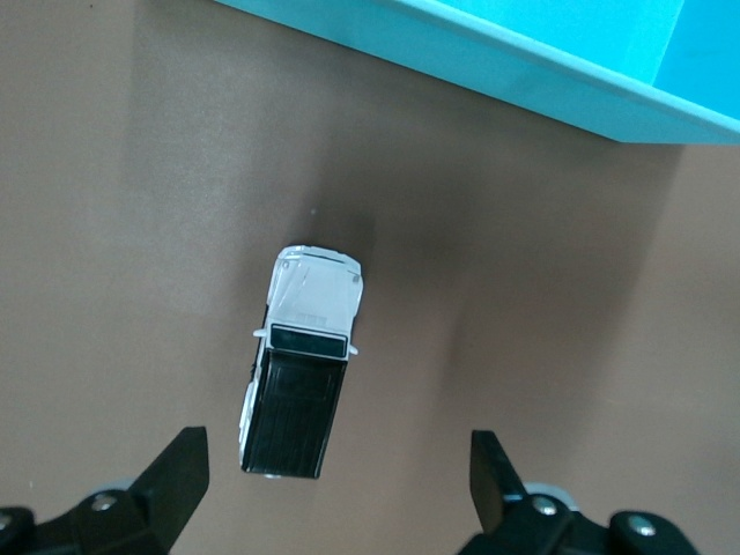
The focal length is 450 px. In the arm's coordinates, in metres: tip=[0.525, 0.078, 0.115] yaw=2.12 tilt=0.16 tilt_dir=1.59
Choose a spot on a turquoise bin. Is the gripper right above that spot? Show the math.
Turquoise bin: pixel (672, 46)
Spot straight below the gripper: (331, 368)
Error right in the image ≈ 0.218 m
Error up in the image ≈ 0.174 m
Image right, in the arm's axes = (cos(yaw), sin(yaw)) = (cos(2.12), sin(2.12)) = (-0.522, 0.853)
Image up, in the arm's axes = (-sin(yaw), cos(yaw)) = (-0.853, -0.522)
Move = error right × image right + error up × image up = 0.218 × (-0.522, 0.853) + 0.174 × (-0.853, -0.522) = (-0.262, 0.095) m
Goal = tip + move = (0.525, 0.078) + (-0.262, 0.095) = (0.263, 0.173) m
Distance to move = √((-0.262)² + 0.095²) = 0.279 m
Lined up (within 0.02 m)? 0.279 ≥ 0.02, so no
